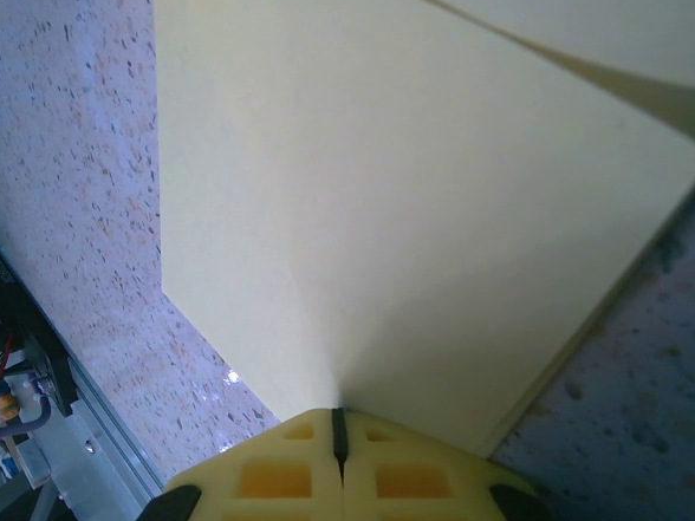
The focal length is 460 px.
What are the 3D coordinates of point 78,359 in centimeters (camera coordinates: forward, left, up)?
(26.3, 15.6, -5.8)

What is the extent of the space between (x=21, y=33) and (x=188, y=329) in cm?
11.1

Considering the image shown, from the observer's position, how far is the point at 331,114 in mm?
68

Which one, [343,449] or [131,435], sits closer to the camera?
[343,449]

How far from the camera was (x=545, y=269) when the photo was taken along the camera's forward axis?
5.4 centimetres

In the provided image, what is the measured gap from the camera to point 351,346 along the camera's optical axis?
0.08 metres

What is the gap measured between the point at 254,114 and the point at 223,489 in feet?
0.20

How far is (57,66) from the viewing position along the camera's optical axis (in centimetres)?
13.5

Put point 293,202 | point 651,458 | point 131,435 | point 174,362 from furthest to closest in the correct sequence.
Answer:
point 131,435 > point 174,362 > point 293,202 > point 651,458

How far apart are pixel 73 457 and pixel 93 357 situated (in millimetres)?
253

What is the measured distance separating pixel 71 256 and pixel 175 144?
127 millimetres

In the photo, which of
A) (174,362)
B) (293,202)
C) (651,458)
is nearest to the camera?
(651,458)

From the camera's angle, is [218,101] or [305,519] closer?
[305,519]

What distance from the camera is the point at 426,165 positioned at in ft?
0.20

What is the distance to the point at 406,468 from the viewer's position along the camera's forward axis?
0.07 m

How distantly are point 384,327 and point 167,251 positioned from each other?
2.96 inches

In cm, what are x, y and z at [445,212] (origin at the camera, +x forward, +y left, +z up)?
(6.1, -1.3, 0.6)

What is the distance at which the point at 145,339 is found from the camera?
0.540 feet

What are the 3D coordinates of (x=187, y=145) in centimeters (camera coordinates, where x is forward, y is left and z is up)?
(9.9, 3.5, 2.5)

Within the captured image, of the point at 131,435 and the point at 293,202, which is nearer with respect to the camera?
the point at 293,202

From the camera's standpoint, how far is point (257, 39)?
74 millimetres

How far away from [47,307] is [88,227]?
14.5 centimetres

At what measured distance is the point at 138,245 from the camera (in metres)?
0.14
